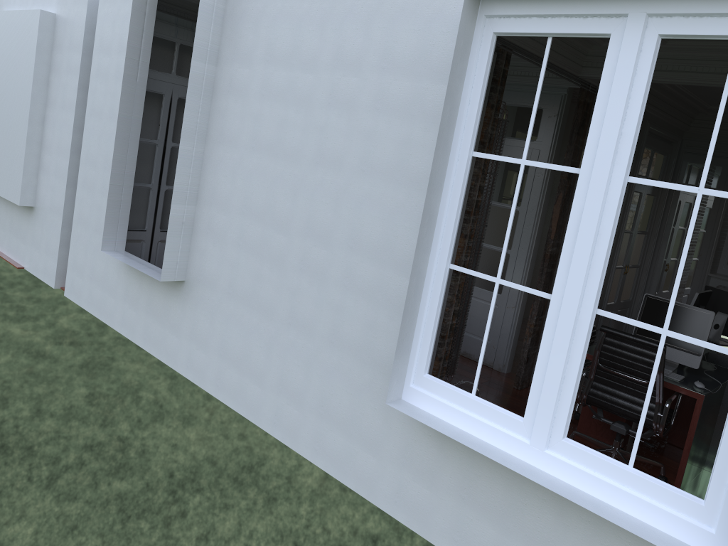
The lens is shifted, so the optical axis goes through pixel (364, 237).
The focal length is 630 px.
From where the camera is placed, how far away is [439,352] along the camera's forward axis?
475cm

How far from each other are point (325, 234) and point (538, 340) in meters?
2.91

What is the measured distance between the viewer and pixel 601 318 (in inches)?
270

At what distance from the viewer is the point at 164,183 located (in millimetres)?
6238

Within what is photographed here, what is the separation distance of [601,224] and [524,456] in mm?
1056

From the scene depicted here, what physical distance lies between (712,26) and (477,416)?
6.10 ft

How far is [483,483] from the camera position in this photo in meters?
3.02

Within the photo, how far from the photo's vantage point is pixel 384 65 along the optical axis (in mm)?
3473

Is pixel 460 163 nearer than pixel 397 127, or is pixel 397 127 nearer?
pixel 460 163

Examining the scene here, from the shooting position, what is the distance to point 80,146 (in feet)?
20.1

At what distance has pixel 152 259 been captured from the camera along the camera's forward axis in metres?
6.33

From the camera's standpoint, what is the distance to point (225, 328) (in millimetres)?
4386

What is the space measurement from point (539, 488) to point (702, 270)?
5.58m

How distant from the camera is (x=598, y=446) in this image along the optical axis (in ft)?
15.7

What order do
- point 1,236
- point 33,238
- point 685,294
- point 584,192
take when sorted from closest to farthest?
point 584,192 → point 33,238 → point 1,236 → point 685,294

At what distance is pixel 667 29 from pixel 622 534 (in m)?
2.02

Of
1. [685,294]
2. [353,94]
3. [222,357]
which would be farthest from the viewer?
[685,294]

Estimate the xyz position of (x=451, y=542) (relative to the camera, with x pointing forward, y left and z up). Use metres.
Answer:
(3.13, -0.44, -1.52)

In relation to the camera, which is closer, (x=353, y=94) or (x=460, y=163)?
(x=460, y=163)

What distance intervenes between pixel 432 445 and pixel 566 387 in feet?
2.91

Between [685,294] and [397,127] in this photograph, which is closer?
[397,127]

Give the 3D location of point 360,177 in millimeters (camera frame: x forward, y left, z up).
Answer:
(3578, 18, 343)

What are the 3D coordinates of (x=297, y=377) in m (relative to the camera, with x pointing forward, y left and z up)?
(3.89, 0.41, -0.87)
